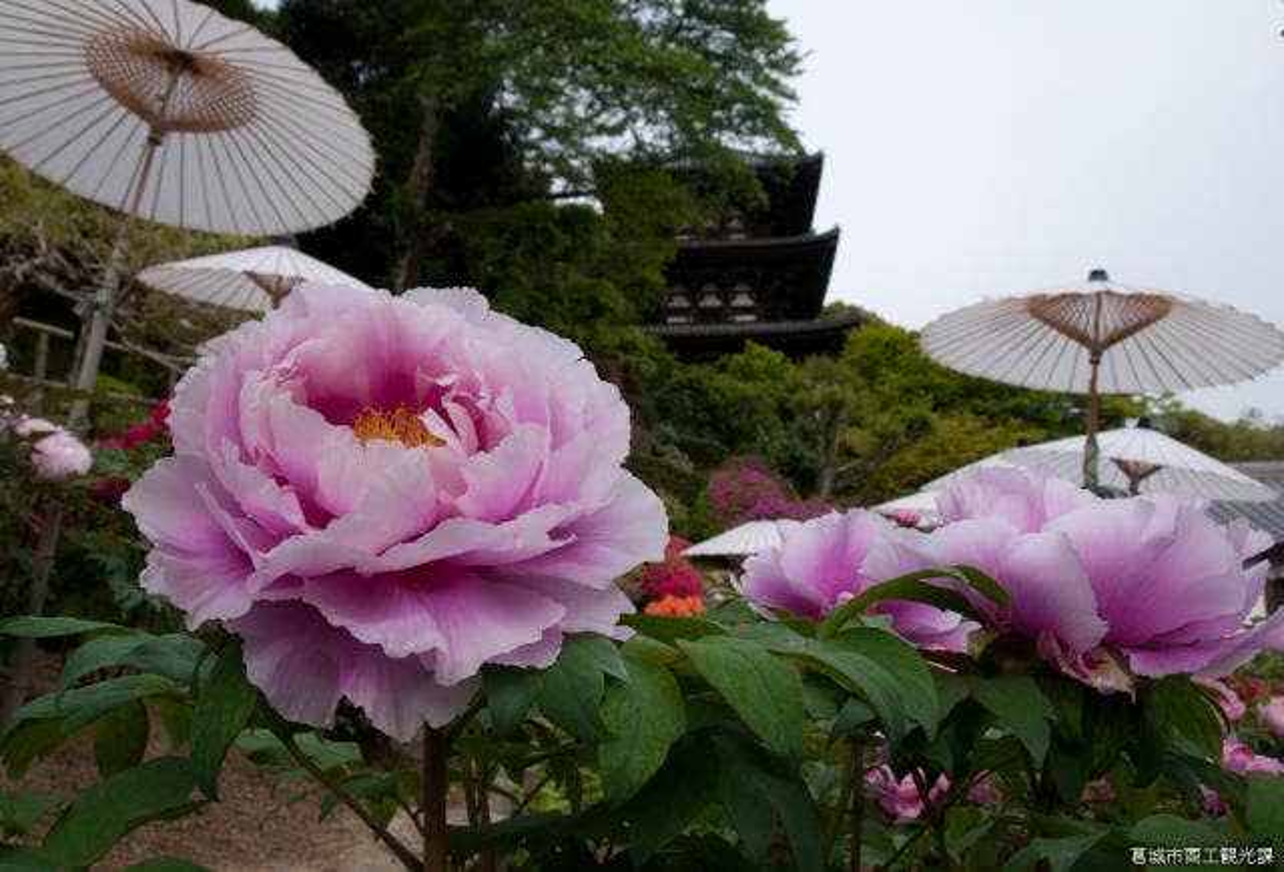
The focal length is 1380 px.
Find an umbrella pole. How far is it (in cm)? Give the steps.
Position in the image: (119, 261)
Endpoints: (71, 421), (175, 61)
Size in the image = sqrt((175 - 71)**2 + (421 - 61)**2) = 375 px
Real size ~ 116.8 cm
Distance from the camera = focal length * real size / size in the image = 1380 * 116.8 / 375 = 429.8 cm
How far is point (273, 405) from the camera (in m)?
2.162
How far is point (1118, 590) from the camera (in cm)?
226.2
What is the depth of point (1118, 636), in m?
2.258
